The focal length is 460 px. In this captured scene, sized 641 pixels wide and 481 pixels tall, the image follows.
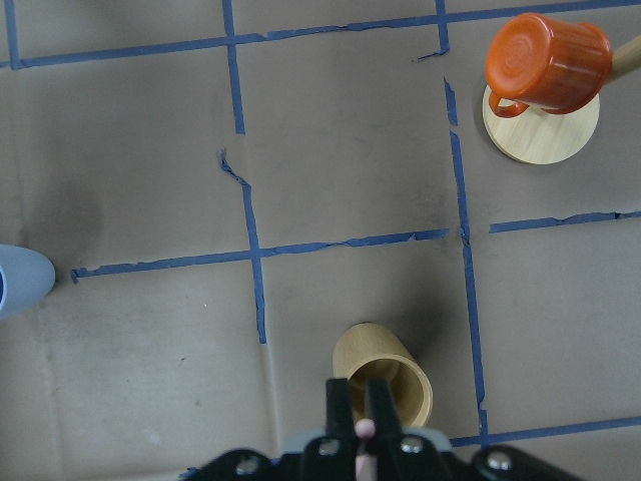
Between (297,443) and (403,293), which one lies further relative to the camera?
(403,293)

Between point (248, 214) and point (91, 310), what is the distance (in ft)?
0.677

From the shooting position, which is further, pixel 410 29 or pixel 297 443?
pixel 410 29

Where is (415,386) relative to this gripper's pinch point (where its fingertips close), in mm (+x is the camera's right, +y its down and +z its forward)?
(71, 78, 270)

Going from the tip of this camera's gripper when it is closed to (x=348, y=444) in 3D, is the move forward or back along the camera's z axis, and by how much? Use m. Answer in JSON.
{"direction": "back", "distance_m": 0.044}

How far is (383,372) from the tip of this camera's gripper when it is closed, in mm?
352

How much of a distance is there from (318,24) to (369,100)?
0.100 m

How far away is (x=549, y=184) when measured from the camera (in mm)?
516

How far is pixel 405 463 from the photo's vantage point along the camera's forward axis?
107mm

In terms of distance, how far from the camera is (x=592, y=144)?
0.515 meters

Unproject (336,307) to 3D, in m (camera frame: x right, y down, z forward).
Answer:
(0.011, 0.078, 0.519)

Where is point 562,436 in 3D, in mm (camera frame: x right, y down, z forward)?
(270, 228, 527)

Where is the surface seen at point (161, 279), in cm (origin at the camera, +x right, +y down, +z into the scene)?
(-18.4, 4.6, 51.7)

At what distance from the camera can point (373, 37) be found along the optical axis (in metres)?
0.510

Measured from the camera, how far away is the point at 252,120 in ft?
1.677

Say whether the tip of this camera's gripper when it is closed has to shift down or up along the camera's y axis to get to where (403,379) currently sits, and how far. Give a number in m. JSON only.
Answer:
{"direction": "down", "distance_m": 0.083}

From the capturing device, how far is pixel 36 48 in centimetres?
50.7

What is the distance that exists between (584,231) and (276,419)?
1.330 feet

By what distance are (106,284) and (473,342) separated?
0.416 meters

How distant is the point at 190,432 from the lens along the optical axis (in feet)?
1.717

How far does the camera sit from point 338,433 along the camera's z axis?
12.1 cm

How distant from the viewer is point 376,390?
0.485ft

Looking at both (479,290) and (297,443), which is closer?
(297,443)

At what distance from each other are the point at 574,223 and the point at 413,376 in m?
0.259

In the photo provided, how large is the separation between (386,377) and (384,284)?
0.100 m
